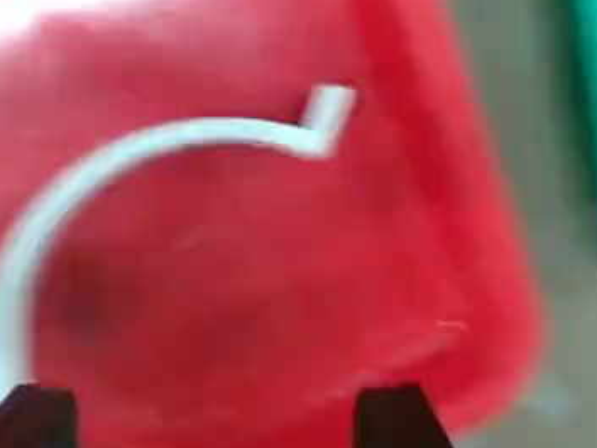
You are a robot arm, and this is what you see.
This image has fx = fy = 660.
So is the larger white drain pipe clamp at pixel (56,217) further from the camera than 10 inches, would you say? Answer in JSON.
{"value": false}
So is the spot at (393,335) further from the camera than 25 inches, would you say? Answer in JSON.
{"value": false}
So is the spot at (76,295) further from the camera than 20 inches, would you say? Answer in JSON.
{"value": false}
So is the spot at (592,245) further from the camera than 20 inches, would you say? Answer in JSON.
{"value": false}
So is the spot at (9,107) further from the camera than 7 inches, would you say? Answer in JSON.
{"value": true}
So is the spot at (112,188) further from the camera than 4 inches, would you say? Answer in JSON.
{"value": true}
Tell me how far into the scene the spot at (469,32) sits, measured from the camera. Report lengths in inches. Answer in JSON.
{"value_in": 10.1}
How far are the spot at (469,32) and the spot at (76,295) from each other? Report lengths in inches. Answer in JSON.
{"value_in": 7.2}
